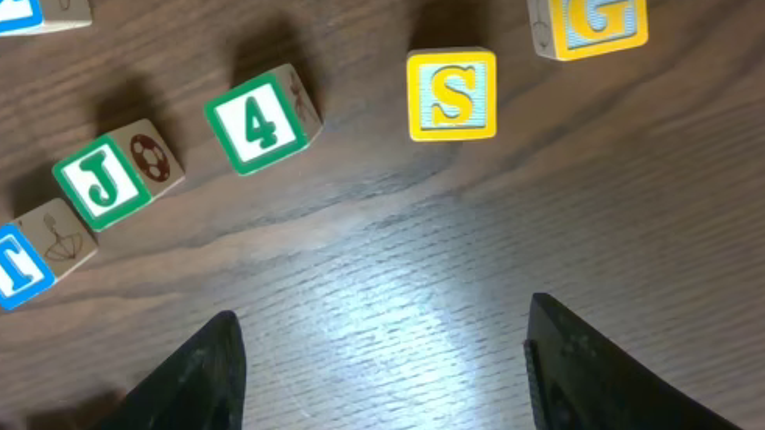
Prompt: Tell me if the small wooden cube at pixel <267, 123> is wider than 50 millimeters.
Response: no

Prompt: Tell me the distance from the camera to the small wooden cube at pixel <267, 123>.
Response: around 181 millimeters

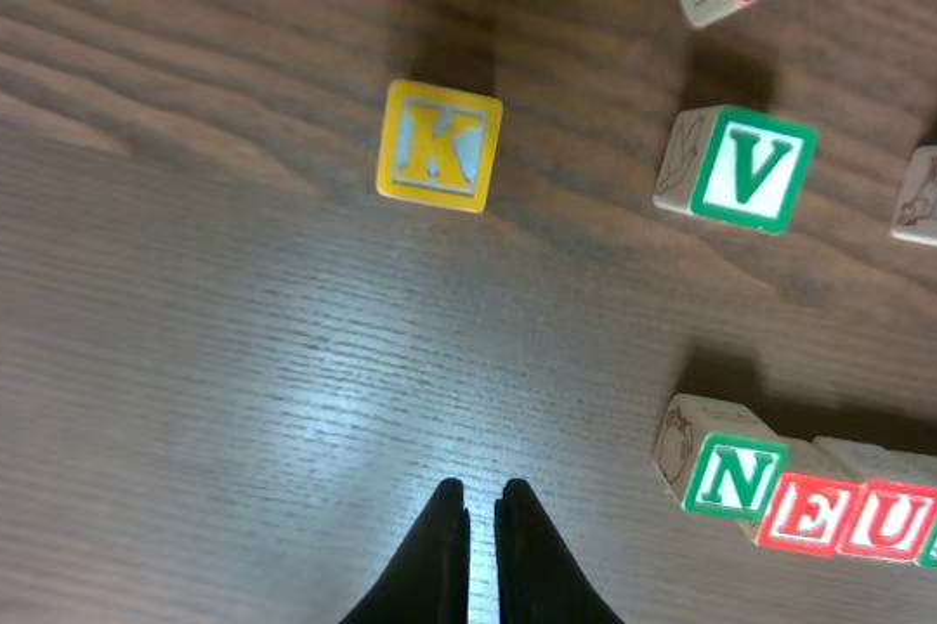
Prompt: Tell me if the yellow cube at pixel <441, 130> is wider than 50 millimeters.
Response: no

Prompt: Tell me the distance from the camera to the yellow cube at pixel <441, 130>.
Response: around 149 millimeters

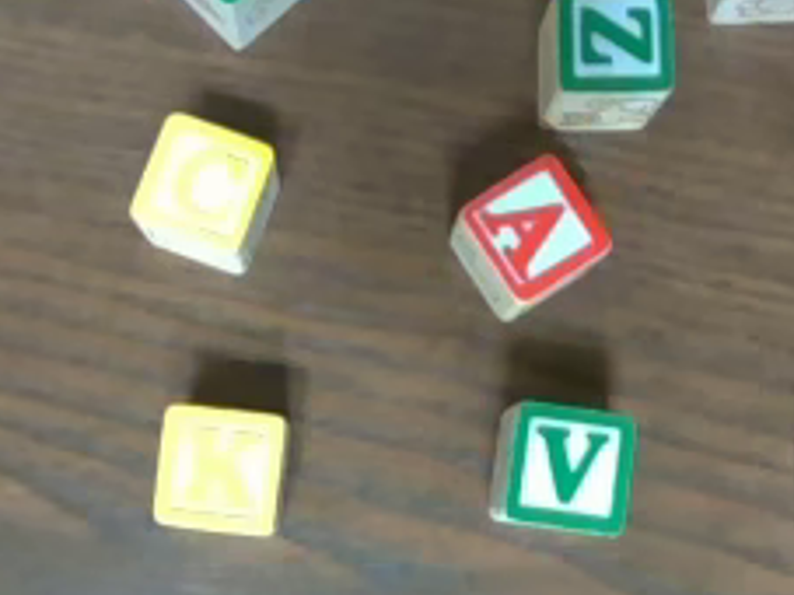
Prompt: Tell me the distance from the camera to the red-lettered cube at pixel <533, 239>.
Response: around 287 millimeters

